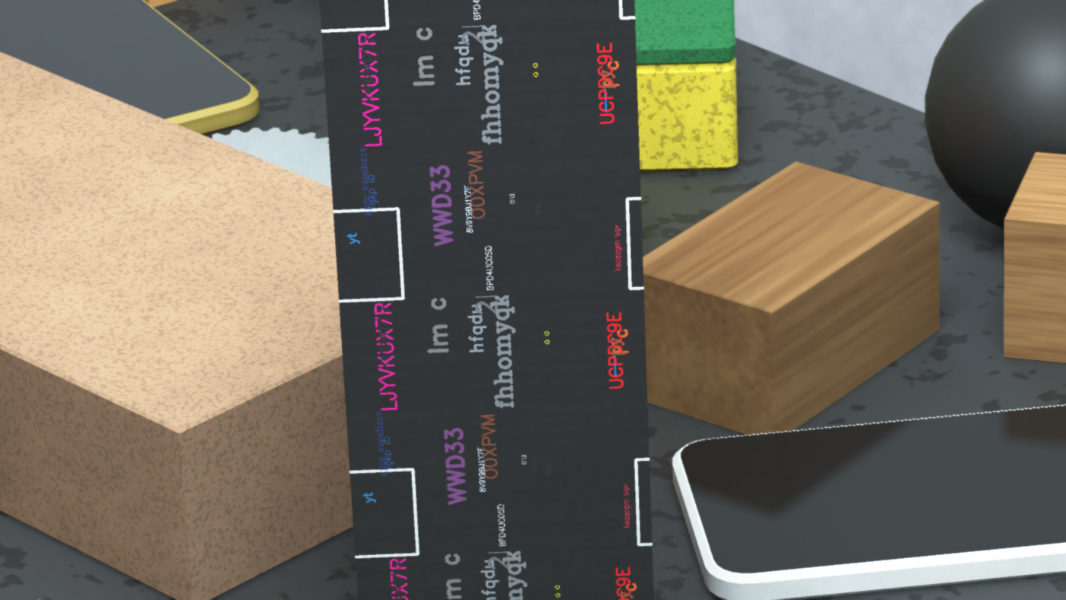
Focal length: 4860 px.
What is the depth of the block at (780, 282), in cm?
129.7
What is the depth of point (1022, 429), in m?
1.21
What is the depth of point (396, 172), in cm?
103.9
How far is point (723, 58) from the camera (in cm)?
135.2
